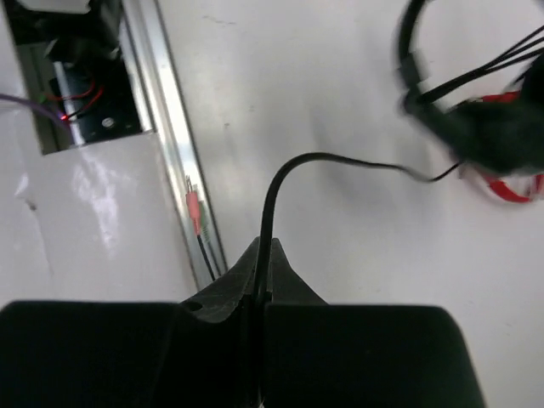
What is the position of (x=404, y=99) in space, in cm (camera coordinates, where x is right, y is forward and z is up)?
(11.0, 29.2, 9.0)

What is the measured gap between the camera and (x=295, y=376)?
29mm

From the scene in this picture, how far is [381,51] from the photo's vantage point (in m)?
0.495

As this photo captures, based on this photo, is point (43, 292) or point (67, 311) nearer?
point (67, 311)

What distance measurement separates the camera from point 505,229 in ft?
1.750

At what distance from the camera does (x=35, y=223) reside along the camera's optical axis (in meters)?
0.376

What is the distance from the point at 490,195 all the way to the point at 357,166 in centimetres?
23.8

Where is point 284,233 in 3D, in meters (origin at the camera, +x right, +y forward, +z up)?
(0.006, 0.446, -0.042)

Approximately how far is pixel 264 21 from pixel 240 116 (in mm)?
138

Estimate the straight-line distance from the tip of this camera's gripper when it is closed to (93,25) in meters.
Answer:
0.262

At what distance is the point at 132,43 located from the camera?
415 mm

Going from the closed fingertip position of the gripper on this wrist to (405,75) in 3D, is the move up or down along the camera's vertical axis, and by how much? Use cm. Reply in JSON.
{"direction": "up", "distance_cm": 12.8}

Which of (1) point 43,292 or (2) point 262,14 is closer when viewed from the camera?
(1) point 43,292

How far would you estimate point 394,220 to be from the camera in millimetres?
486

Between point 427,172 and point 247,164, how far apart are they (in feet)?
0.900

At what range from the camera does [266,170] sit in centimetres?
44.5

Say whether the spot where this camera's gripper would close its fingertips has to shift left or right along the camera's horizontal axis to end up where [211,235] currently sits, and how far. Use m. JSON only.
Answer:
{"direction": "left", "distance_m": 0.081}

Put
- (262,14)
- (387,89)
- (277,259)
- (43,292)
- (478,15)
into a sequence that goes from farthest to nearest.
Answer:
1. (478,15)
2. (387,89)
3. (262,14)
4. (43,292)
5. (277,259)

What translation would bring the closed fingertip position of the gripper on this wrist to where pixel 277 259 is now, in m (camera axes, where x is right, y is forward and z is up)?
(0.005, -0.037, 0.000)

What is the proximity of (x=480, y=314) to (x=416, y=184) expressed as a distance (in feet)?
0.756

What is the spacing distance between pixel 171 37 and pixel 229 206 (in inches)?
9.00

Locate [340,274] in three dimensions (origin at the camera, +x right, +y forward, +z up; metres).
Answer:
(0.084, 0.462, -0.101)

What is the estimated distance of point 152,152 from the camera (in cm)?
40.9

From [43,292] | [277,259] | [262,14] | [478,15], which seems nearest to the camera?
[277,259]

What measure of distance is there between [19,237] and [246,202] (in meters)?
0.261

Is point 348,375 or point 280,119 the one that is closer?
point 348,375

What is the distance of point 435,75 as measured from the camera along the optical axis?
20.33 inches
